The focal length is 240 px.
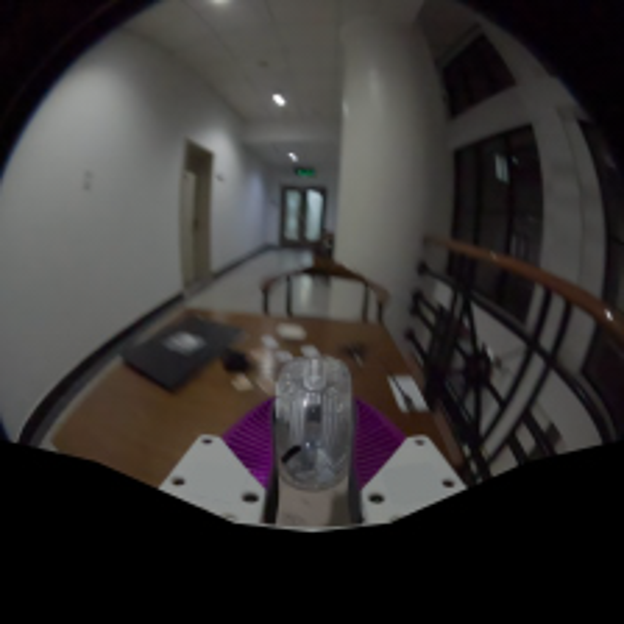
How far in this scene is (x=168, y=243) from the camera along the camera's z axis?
2.505 meters

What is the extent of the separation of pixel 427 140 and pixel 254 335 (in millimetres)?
1710

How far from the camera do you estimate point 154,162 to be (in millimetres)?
1763

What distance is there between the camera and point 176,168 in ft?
7.234

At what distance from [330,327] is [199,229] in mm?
3578

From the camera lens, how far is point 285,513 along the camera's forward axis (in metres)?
0.215

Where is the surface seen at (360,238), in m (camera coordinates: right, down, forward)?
(0.336, -0.508, 1.626)

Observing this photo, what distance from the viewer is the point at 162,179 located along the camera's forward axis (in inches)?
79.58

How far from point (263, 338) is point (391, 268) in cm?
117.3

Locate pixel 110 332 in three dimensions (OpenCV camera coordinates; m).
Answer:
(-1.890, 0.203, 1.665)

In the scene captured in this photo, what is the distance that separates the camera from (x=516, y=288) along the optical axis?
2.794 m

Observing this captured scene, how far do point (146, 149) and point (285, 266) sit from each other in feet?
13.399

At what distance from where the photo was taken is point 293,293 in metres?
3.711

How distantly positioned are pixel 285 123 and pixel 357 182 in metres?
3.570

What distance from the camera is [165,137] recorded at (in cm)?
174.5

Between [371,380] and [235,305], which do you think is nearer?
[371,380]

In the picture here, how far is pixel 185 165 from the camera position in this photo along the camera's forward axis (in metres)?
2.355

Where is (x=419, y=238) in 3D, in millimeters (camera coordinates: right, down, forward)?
(710, -486, 1465)

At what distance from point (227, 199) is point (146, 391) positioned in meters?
4.320

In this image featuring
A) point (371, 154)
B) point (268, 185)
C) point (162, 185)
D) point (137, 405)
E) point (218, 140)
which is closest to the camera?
point (137, 405)

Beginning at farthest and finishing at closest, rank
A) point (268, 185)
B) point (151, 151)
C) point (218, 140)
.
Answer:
point (268, 185), point (218, 140), point (151, 151)

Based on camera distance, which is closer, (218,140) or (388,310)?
(388,310)

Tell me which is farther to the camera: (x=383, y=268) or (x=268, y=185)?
(x=268, y=185)
